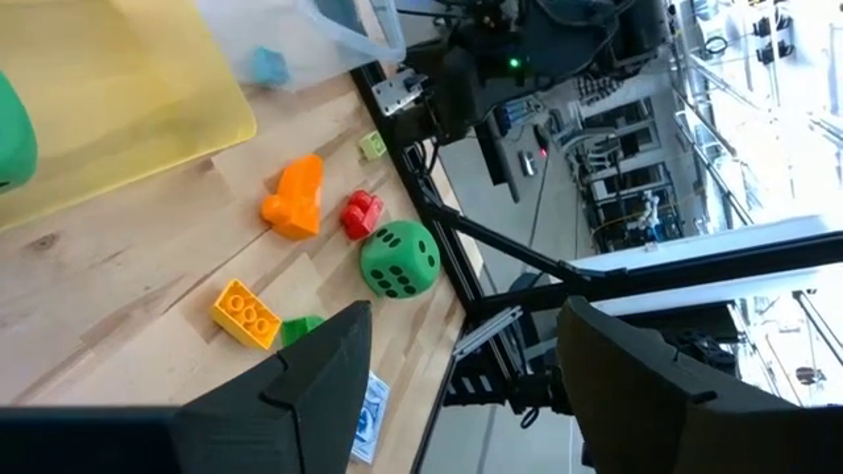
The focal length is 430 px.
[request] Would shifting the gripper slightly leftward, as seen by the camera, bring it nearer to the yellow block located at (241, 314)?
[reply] yes
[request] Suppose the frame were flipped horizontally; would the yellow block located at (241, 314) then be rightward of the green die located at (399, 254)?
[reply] yes
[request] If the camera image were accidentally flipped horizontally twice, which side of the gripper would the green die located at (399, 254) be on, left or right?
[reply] left
